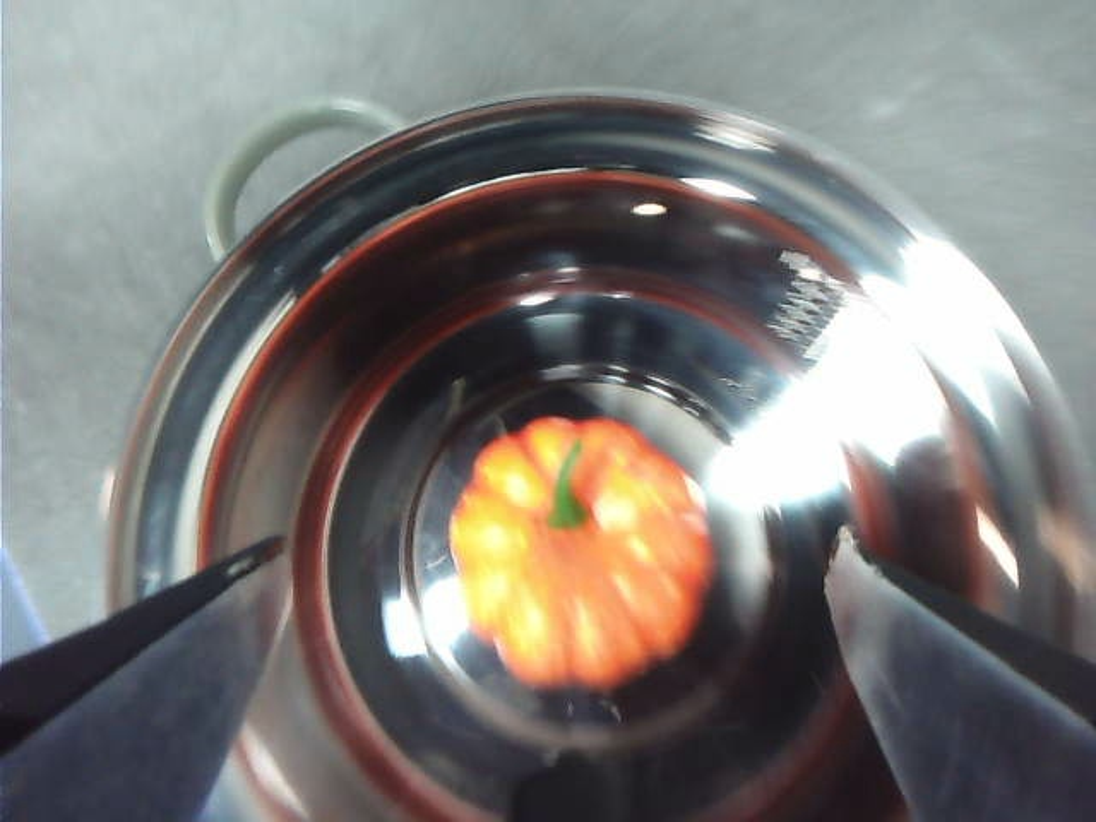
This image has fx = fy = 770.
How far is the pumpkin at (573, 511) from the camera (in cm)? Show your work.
Actual size ≈ 7.7 cm
Edges: (550, 417), (616, 685)
Apparent size = √((616 − 550)² + (685 − 417)²) = 276 px
Distance from the camera = focal length × actual size ÷ apparent size = 770 × 7.7 ÷ 276 = 21.5 cm
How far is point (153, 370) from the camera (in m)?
0.194
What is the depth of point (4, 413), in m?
0.345
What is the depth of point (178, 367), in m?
0.192
